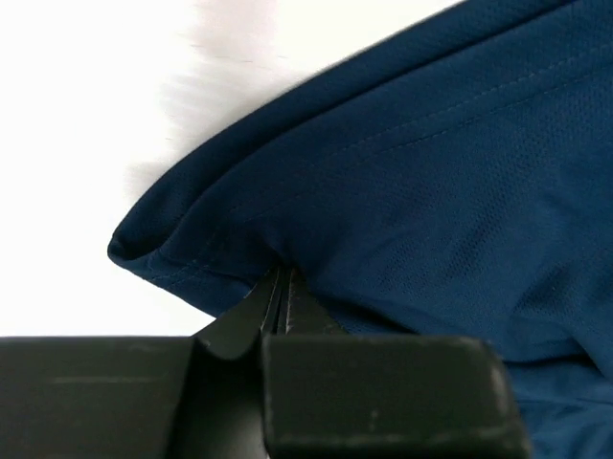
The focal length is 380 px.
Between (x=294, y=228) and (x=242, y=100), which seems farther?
(x=294, y=228)

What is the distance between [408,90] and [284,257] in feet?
0.22

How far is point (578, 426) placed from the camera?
0.19 metres

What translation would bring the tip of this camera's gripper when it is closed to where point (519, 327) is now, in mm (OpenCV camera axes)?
(96, 22, 4)

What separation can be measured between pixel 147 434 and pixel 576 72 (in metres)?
0.12

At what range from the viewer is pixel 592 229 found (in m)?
0.13

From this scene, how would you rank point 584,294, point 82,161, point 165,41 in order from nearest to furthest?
point 165,41 < point 82,161 < point 584,294

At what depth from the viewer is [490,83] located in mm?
98

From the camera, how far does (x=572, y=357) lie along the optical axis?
16.6 centimetres

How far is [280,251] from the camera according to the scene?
132 millimetres

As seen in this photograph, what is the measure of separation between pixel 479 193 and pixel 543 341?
0.09 m

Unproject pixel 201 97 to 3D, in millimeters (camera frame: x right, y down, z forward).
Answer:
(-26, -36, 99)

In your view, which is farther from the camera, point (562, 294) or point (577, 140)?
point (562, 294)

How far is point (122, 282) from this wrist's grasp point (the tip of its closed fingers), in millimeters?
66

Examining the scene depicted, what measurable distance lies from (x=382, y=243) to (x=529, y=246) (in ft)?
0.17

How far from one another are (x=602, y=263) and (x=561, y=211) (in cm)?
3.1

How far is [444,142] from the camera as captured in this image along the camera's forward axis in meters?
0.11

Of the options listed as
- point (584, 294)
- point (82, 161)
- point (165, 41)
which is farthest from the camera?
point (584, 294)

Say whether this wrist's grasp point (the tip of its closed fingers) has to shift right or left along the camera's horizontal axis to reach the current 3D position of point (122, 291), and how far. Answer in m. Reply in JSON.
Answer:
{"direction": "left", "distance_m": 0.067}

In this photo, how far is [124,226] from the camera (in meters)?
0.13

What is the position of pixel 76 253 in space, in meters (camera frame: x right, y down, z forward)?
(-0.083, 0.008, 0.138)

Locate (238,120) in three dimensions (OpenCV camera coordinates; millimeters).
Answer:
(-17, -31, 104)

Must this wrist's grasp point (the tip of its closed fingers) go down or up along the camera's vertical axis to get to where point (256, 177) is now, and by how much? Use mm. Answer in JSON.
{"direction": "up", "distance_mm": 34}

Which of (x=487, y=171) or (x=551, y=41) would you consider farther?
(x=487, y=171)

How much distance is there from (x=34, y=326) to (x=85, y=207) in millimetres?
85

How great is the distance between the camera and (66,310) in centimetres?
16.1

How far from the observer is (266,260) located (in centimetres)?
13.4
